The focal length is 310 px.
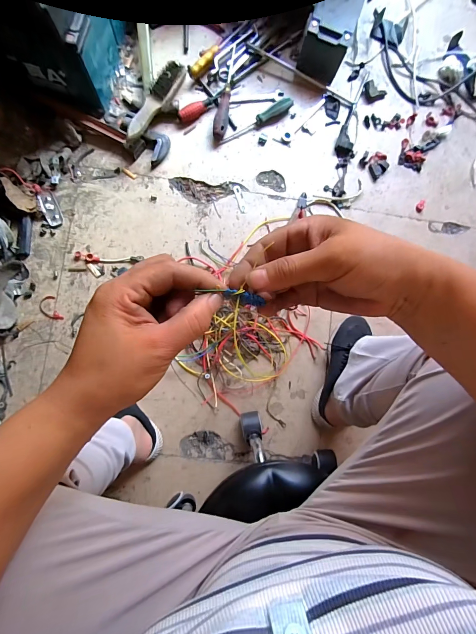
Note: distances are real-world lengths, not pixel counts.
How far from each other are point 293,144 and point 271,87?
0.491 feet

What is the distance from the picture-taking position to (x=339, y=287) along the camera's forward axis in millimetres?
214

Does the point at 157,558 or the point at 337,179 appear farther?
the point at 337,179

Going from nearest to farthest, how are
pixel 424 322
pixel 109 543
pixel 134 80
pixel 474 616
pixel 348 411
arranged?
pixel 474 616
pixel 424 322
pixel 109 543
pixel 348 411
pixel 134 80

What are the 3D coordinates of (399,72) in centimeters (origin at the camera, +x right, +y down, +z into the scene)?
(40.3, -61.1, 78.0)

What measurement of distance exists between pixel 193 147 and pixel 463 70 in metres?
0.690

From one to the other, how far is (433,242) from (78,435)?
0.839 meters

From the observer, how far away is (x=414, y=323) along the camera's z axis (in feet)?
0.761

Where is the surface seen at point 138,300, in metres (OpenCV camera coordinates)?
(-0.065, -0.010, 0.203)

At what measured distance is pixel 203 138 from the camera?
2.376 feet

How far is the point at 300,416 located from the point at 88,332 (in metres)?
0.580

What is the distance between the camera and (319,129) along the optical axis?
0.750 meters

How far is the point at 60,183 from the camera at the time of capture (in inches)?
26.86

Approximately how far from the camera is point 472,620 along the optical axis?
0.506ft

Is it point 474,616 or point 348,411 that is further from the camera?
point 348,411

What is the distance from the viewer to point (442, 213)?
75.5 cm

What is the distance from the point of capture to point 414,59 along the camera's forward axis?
783 mm

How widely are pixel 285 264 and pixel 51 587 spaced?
313 mm

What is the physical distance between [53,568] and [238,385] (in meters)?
0.450

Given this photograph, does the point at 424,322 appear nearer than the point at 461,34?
Yes

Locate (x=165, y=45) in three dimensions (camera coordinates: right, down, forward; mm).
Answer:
(-169, -634, 730)

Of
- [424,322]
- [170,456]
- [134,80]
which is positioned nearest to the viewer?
[424,322]

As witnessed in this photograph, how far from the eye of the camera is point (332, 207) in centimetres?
73.2
